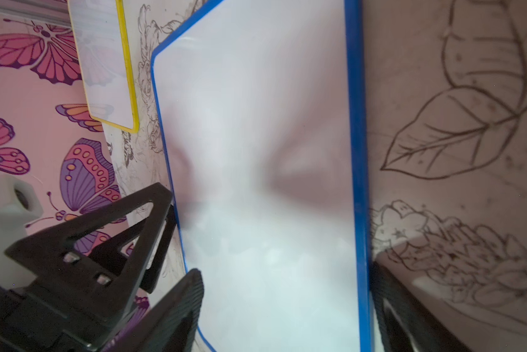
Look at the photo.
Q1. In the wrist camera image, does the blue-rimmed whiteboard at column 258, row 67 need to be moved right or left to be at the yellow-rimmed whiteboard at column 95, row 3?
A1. left

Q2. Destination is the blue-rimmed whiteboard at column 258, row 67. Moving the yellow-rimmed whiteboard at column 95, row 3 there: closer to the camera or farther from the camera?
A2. closer

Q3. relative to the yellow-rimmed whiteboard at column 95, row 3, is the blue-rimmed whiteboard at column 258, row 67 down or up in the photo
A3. down

